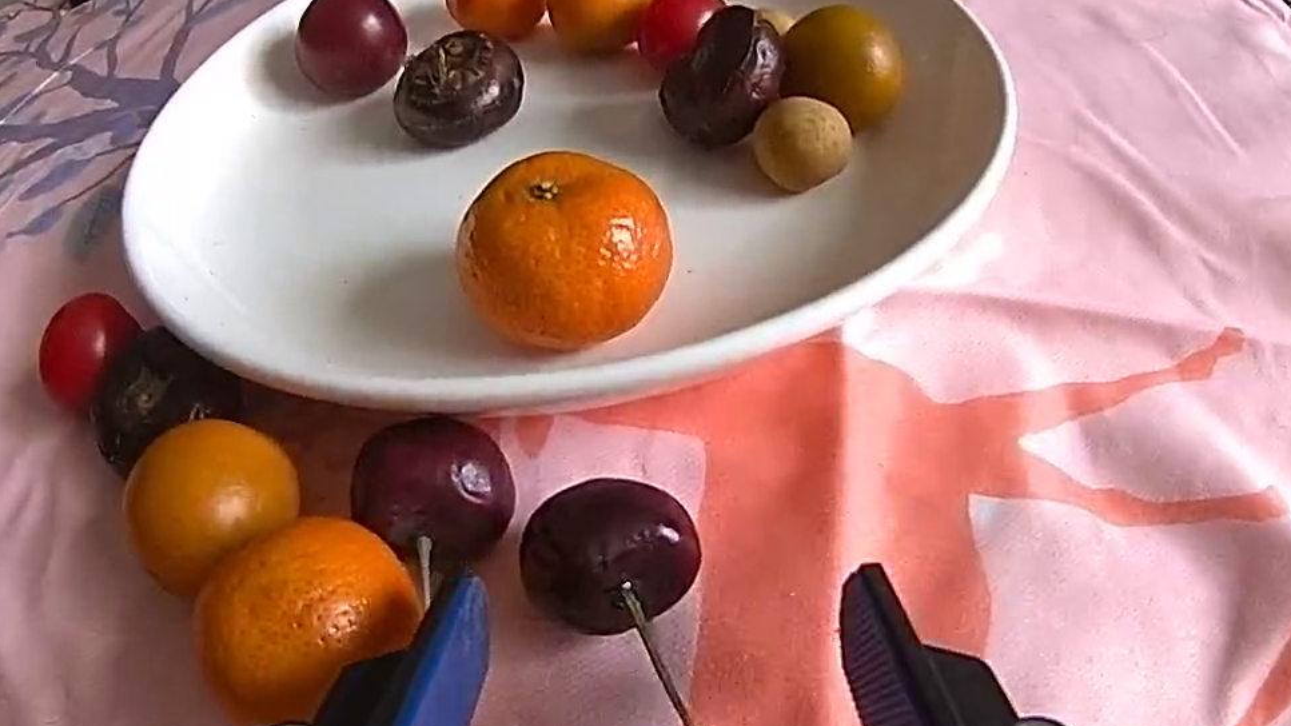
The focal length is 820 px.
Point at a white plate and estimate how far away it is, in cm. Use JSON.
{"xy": [291, 231], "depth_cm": 21.6}
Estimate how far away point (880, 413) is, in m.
0.17
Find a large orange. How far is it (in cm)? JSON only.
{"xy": [565, 243], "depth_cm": 15.7}
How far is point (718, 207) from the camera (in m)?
0.21
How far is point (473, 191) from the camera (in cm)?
22.2
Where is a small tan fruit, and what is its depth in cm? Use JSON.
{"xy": [803, 142], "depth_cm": 20.0}
